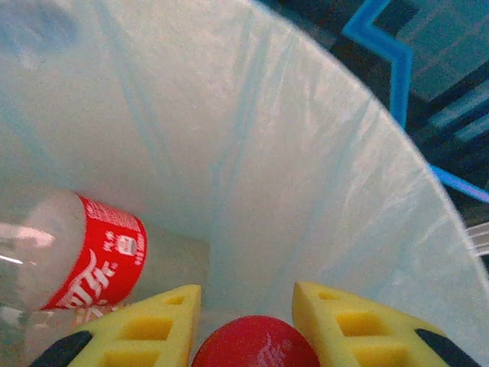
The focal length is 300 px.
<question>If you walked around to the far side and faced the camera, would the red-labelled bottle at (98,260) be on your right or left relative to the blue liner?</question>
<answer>Right</answer>
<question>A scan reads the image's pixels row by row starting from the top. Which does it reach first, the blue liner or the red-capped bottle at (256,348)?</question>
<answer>The blue liner</answer>
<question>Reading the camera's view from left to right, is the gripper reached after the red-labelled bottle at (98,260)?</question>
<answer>Yes</answer>
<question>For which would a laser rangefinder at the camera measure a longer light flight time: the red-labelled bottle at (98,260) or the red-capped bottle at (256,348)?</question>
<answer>The red-labelled bottle</answer>
